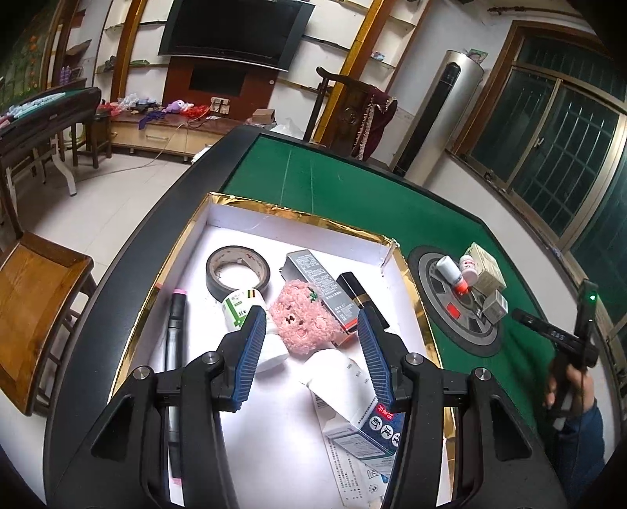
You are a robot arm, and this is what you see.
Q1. How far from the surface at (281, 246) is the surface at (203, 266), in cm?
A1. 9.1 centimeters.

Q2. Please compare the surface at (385, 353) and the surface at (203, 266) and say which is nearer to the camera.
A2. The surface at (385, 353).

Q3. What's the distance from my viewpoint to the surface at (490, 129), in cm?
A3. 143.5 centimeters.

Q4. Is the surface at (196, 70) less than 330 centimeters from the camera?
A4. Yes.

Q5. Please tell me the depth of the surface at (281, 246) as seen from the camera. Answer in cm.
A5. 26.6 centimeters.

Q6. In this picture, how far from the camera is the surface at (349, 444), in cm?
A6. 11.0 centimeters.

Q7. Depth reading at the surface at (406, 376), in cm?
A7. 7.0 centimeters.

